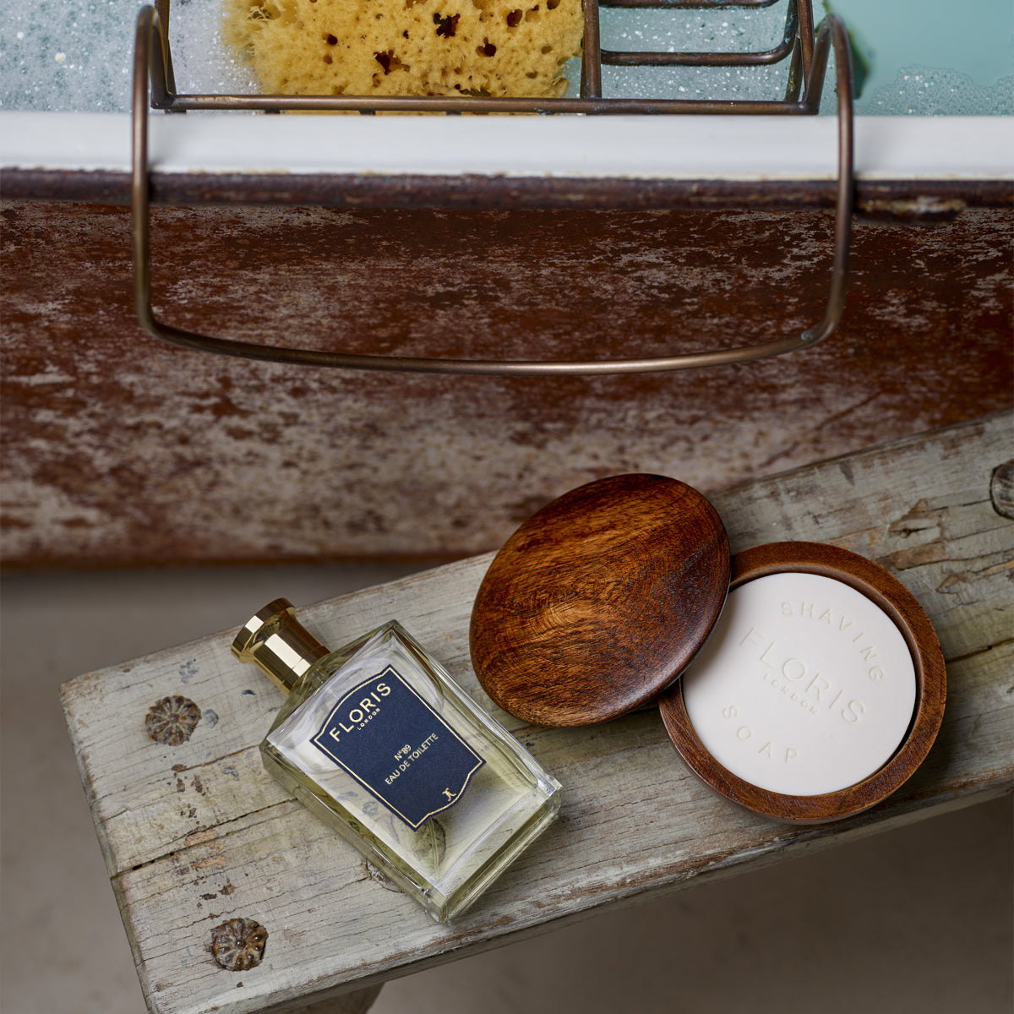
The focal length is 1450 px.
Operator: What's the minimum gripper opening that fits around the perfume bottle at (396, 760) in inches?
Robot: About 2.6 in.
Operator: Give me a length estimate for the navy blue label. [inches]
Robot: About 2.0 in.
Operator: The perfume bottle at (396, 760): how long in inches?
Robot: About 4.8 in.
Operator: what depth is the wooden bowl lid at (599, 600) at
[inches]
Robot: About 19.8 in.
